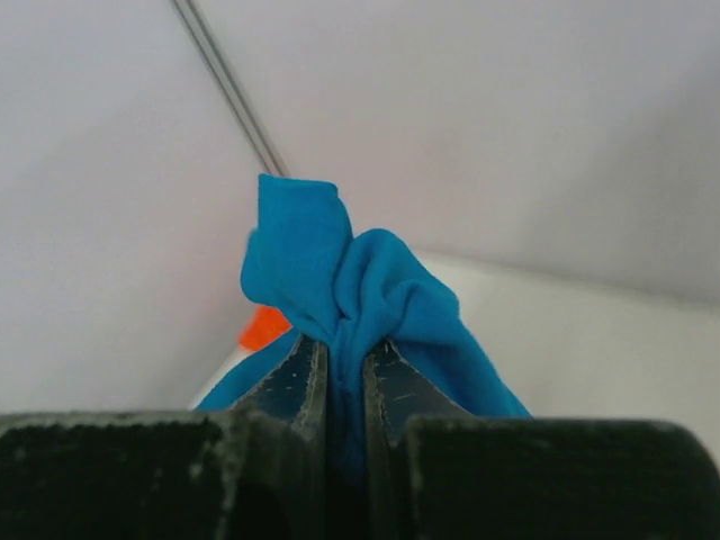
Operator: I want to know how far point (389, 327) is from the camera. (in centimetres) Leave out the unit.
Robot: 12.0
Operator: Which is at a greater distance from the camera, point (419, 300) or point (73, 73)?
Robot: point (73, 73)
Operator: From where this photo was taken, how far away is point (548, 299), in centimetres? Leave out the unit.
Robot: 77.6
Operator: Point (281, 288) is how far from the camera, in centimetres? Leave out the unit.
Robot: 12.4
